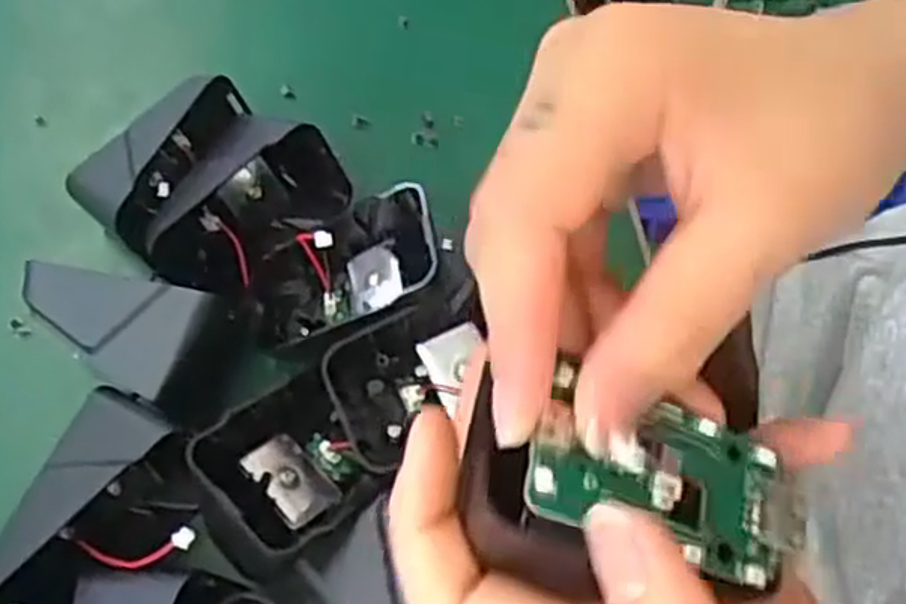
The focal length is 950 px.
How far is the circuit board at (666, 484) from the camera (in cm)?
19.3
